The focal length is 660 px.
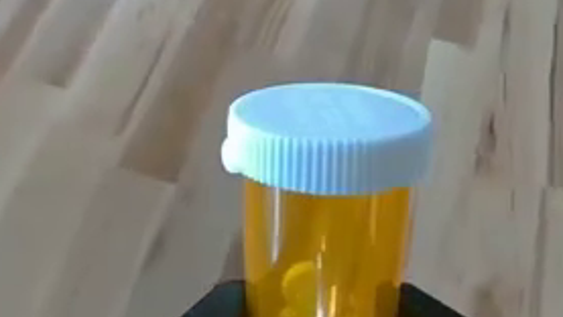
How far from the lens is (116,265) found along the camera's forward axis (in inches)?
14.53

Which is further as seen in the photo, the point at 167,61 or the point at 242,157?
the point at 167,61

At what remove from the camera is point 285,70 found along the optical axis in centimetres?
45.6

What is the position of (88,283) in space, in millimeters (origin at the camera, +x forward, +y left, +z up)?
(362, 108, -70)

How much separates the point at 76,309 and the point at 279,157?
30.6 cm

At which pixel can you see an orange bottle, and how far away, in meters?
[320, 287], 0.087 meters

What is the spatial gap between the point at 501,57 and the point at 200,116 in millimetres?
222

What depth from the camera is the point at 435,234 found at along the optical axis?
401 millimetres

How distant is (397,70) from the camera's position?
0.467 metres

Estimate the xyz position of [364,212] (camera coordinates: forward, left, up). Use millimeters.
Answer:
(84, -11, -7)

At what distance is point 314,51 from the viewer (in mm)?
467

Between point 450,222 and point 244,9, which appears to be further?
point 244,9

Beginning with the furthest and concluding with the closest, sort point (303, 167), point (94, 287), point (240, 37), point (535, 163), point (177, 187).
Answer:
point (240, 37) → point (535, 163) → point (177, 187) → point (94, 287) → point (303, 167)

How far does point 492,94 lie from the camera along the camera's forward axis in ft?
1.519

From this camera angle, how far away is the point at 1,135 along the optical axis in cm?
40.6

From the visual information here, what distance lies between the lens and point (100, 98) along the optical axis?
1.407ft

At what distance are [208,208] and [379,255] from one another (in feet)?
1.025

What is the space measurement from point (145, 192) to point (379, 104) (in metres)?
0.319
